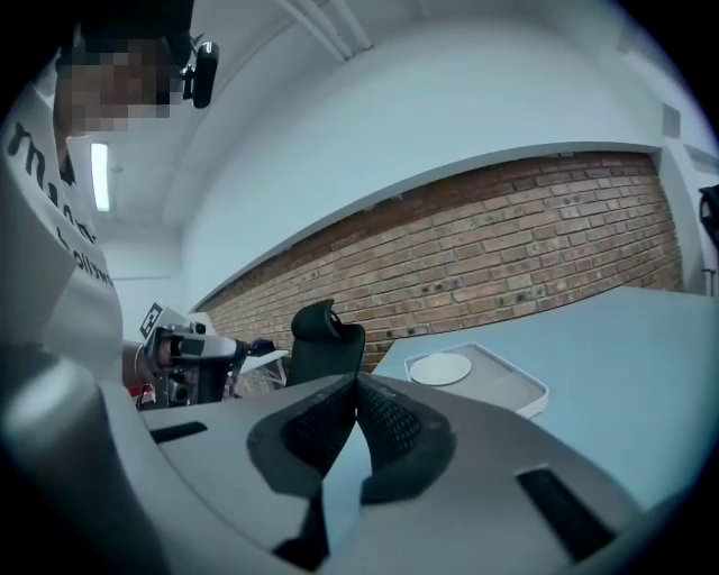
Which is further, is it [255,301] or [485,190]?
[255,301]

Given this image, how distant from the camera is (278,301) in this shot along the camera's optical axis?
119.5 cm

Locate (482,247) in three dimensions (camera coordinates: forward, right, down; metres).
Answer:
(0.626, 0.531, -0.174)

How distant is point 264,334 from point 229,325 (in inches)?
29.65

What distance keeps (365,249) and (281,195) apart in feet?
2.15

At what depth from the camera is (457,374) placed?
0.34 m

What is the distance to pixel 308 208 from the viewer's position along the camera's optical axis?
0.85m

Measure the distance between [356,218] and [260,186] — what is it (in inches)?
32.58

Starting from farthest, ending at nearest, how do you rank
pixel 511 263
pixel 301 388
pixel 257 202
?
pixel 257 202 → pixel 511 263 → pixel 301 388

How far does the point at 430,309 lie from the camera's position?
0.74 meters

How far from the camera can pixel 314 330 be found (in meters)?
0.68

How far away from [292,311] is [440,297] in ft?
3.08

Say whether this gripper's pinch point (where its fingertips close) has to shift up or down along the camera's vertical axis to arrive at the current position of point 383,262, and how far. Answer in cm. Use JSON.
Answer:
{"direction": "up", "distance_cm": 18.2}

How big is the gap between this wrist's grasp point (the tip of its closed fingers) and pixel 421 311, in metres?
0.72

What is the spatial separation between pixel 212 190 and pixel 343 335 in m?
2.33

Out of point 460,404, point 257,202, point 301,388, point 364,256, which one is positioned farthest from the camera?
point 257,202

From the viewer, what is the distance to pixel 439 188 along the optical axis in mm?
682

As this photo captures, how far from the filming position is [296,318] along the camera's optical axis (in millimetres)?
795

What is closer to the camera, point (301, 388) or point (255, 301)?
point (301, 388)

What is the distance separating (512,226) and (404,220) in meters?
0.49

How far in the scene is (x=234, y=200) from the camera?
122.3 cm

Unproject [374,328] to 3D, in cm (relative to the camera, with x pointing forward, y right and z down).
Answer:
(86.8, 8.2, 21.1)

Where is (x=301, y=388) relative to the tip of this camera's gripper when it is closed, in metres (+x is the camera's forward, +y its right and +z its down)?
(-0.022, -0.025, 0.003)

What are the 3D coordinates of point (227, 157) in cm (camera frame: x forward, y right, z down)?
(133.8, -148.2, -147.2)

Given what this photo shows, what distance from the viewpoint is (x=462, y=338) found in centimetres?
58.6

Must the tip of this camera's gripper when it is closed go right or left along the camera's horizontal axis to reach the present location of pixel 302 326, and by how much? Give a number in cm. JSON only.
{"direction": "left", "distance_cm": 24.9}

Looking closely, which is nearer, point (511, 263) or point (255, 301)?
point (511, 263)
